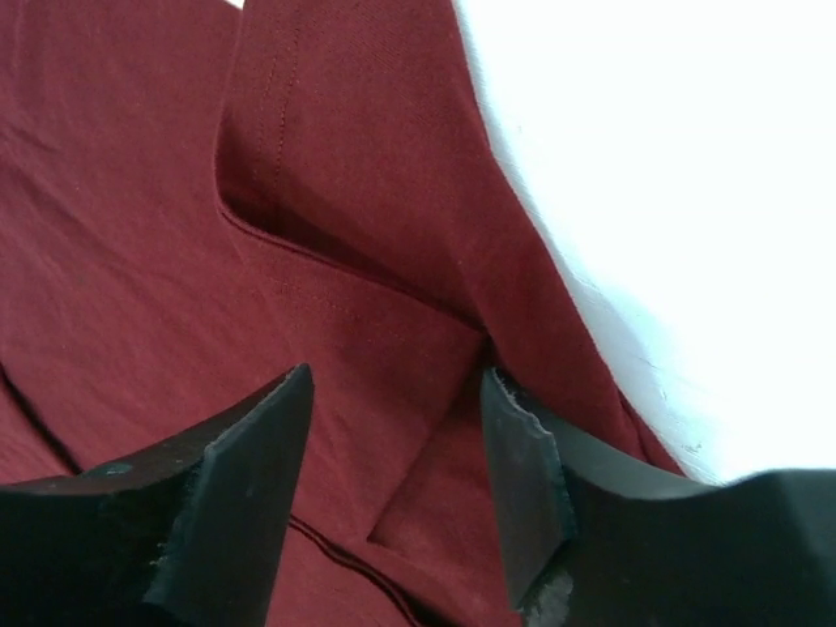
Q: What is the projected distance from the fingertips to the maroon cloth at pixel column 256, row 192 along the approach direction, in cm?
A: 5.8 cm more.
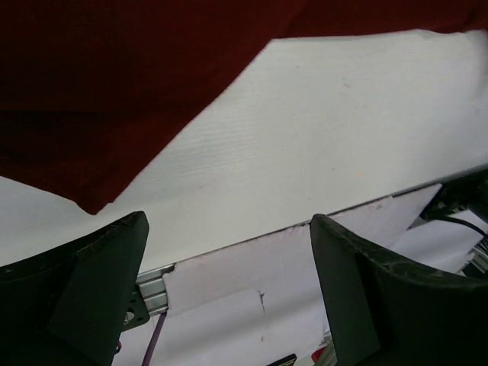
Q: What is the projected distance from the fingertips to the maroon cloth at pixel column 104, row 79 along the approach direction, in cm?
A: 5.2 cm more.
